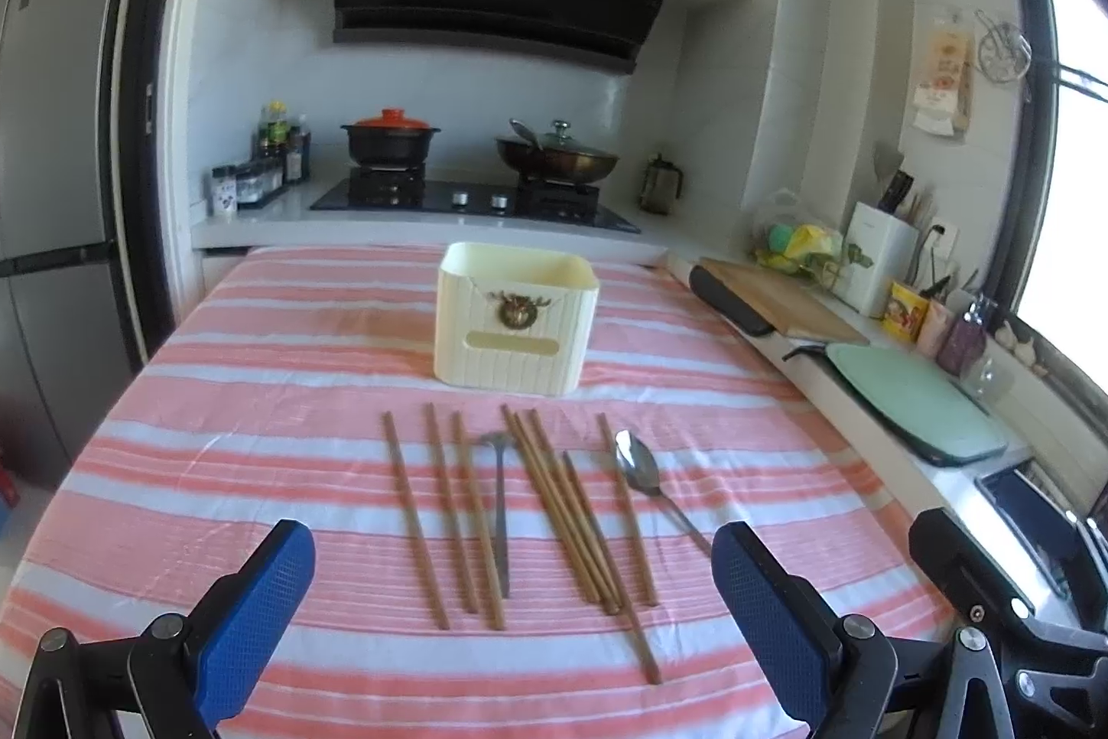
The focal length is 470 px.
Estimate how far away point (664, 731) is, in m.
0.217
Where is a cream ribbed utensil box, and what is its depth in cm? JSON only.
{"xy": [513, 313], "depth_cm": 45.8}
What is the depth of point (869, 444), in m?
0.451
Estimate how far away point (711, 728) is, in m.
0.217
